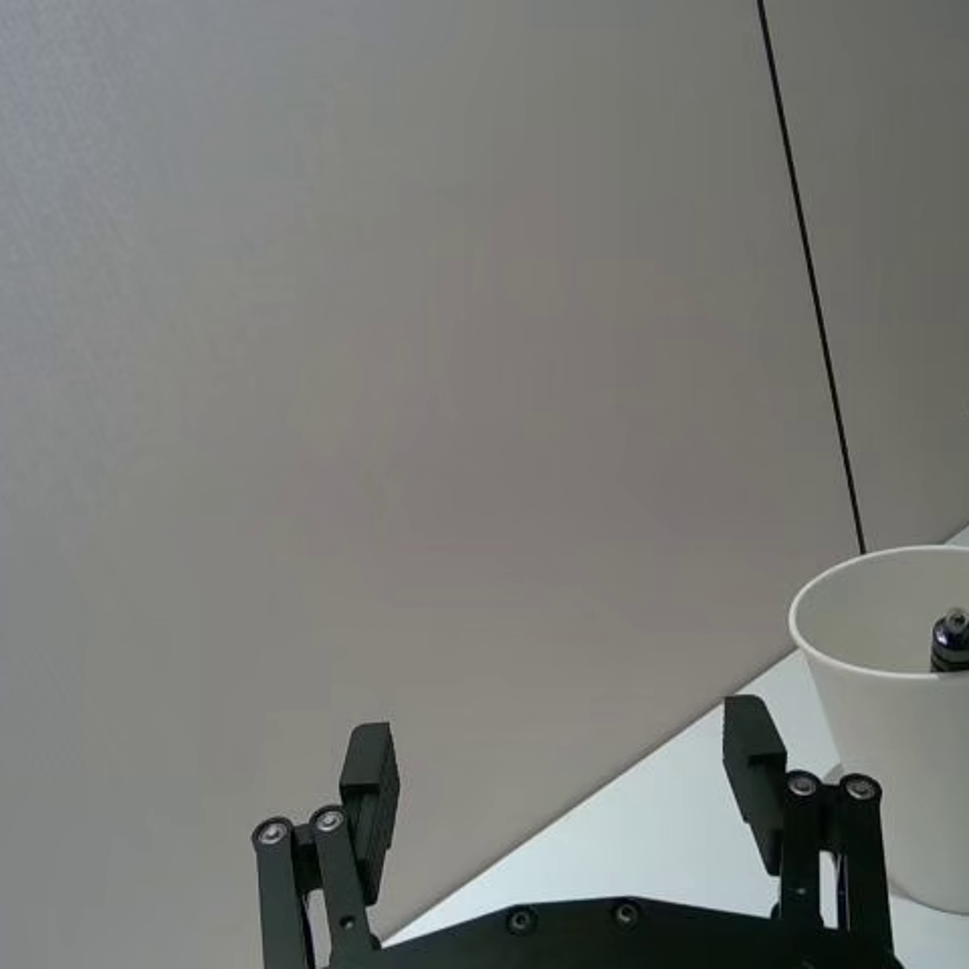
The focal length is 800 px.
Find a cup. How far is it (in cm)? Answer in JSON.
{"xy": [957, 745], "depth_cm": 25.3}
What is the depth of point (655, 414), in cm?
39.8
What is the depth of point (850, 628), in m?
0.32
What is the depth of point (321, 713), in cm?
32.7
